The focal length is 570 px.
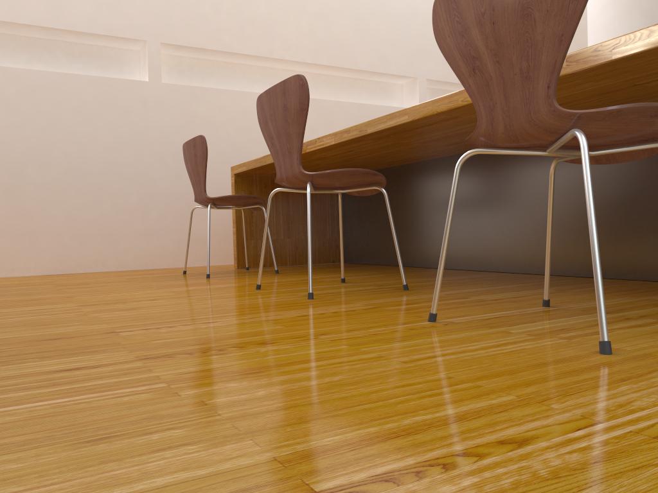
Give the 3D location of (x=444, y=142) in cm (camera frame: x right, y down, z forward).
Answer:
(48, -43, 235)

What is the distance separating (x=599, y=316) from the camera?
0.88 meters

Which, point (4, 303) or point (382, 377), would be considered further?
point (4, 303)

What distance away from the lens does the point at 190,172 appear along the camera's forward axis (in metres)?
2.94

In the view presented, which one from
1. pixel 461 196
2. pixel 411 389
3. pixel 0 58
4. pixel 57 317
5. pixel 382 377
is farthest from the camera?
pixel 0 58

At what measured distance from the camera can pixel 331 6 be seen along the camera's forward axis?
4.33 m

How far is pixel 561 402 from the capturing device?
2.10 ft

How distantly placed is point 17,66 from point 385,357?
351cm

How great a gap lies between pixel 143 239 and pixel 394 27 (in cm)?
262

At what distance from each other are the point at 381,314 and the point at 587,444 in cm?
86

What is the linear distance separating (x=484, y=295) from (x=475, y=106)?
706 mm

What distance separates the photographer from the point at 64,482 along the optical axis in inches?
18.4

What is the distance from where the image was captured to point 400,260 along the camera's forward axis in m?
1.90

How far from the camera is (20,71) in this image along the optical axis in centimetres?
330

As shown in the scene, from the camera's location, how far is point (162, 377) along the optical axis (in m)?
0.81

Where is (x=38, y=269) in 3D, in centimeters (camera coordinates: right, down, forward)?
(-171, 14, 336)

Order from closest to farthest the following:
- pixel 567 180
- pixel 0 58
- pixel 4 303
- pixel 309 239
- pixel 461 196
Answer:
pixel 309 239
pixel 4 303
pixel 567 180
pixel 461 196
pixel 0 58

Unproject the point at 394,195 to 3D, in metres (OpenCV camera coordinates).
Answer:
(0.37, -0.29, 3.19)

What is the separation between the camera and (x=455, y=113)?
1.77 meters

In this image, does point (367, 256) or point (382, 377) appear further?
point (367, 256)

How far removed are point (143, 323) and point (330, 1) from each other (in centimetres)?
365

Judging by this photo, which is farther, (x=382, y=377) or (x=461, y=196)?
(x=461, y=196)

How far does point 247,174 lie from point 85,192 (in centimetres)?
101
